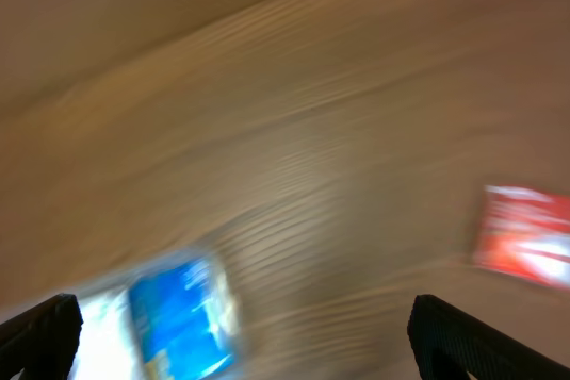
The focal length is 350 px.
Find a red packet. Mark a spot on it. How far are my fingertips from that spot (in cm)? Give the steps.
Where the fingertips would meet: pixel (238, 313), depth ≈ 9.5 cm
Red packet: pixel (533, 240), depth ≈ 32.1 cm
Ahead = object depth − fingertip depth = 32.1 − 9.5 = 22.6 cm
Right of the fingertips ≈ 27.6 cm
Down from the fingertips ≈ 1.5 cm
Straight-line distance = √(ahead² + right² + down²) = √(22.6² + 27.6² + 1.5²) = 35.7 cm
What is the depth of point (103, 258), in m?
0.420
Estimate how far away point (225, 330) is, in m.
0.348
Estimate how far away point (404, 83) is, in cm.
40.0
